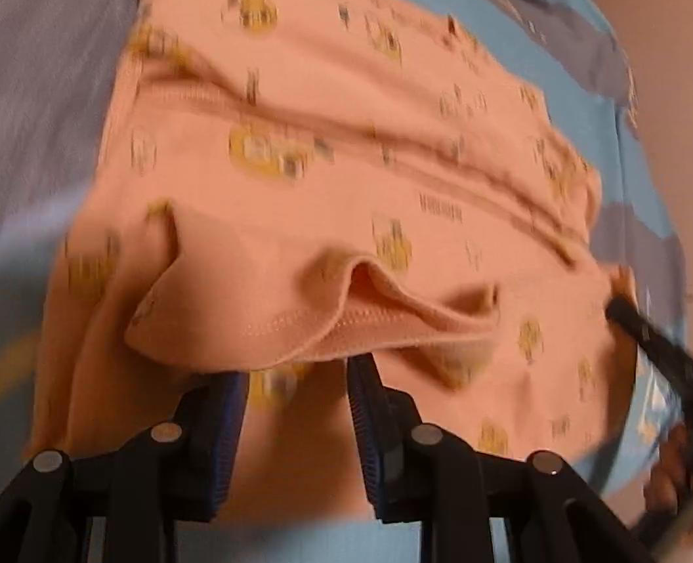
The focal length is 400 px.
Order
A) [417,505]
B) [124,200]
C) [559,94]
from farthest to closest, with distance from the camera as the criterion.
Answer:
1. [559,94]
2. [124,200]
3. [417,505]

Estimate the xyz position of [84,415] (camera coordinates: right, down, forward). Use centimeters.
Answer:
(-7.1, 3.9, 9.0)

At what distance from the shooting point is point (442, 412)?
167 millimetres

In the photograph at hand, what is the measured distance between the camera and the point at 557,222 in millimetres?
275

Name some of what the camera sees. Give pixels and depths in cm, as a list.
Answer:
- peach garment (337, 169): 17.3 cm

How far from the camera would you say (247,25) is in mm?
150

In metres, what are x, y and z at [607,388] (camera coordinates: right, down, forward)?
(0.191, 0.079, 0.242)

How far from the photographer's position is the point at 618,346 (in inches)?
9.94

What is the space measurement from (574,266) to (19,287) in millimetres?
323

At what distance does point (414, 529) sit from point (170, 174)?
0.565 ft

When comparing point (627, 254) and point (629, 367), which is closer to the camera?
point (629, 367)

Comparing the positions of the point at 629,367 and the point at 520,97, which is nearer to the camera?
the point at 629,367

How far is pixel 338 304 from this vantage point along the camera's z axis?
0.397ft

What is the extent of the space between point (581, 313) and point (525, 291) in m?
0.062

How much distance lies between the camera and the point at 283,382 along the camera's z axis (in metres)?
0.131

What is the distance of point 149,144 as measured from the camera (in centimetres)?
12.3

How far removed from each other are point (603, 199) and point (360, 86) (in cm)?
36.0

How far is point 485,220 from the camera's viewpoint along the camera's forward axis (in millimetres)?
230
